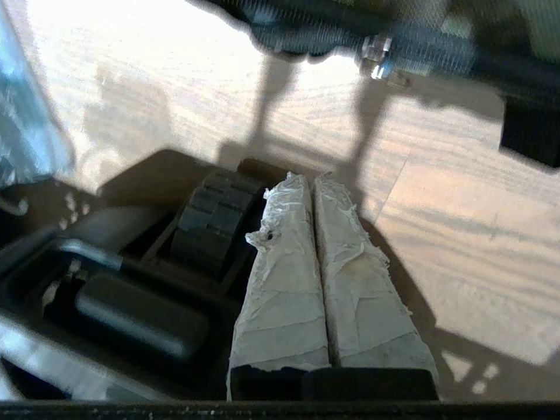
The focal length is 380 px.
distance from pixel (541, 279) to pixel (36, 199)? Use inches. 29.7
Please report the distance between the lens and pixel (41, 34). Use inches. 16.5
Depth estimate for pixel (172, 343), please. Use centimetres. 25.2
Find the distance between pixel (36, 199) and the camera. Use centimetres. 65.5
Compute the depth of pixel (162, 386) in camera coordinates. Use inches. 9.2
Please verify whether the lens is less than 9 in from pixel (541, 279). No
